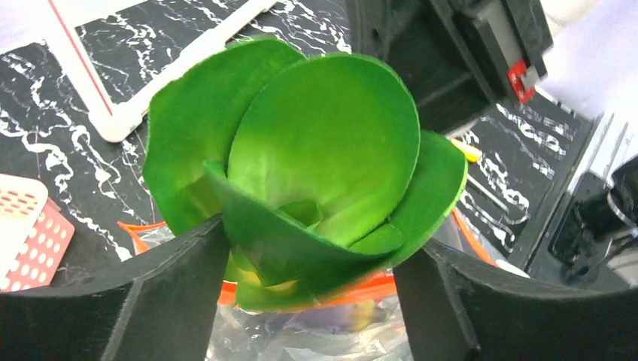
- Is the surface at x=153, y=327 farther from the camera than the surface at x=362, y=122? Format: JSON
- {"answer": false}
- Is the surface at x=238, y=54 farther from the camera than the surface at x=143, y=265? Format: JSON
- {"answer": true}
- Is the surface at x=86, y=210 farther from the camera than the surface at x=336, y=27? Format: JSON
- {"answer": false}
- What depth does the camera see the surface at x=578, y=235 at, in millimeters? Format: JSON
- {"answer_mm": 478}
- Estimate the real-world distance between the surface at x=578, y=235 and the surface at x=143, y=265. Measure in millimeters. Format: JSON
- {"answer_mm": 593}
